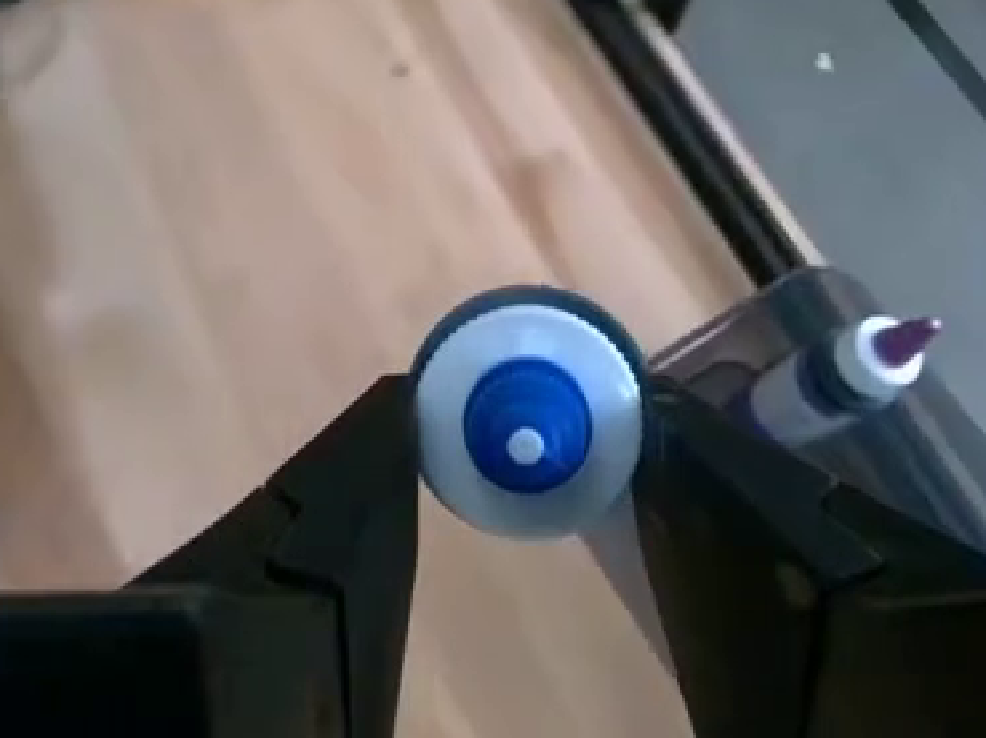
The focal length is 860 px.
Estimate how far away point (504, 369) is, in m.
0.096
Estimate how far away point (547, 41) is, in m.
0.483
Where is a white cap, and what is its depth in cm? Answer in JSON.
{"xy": [462, 371], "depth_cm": 9.8}
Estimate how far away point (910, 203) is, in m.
1.545
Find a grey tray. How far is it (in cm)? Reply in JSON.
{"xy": [974, 478], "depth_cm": 39.8}
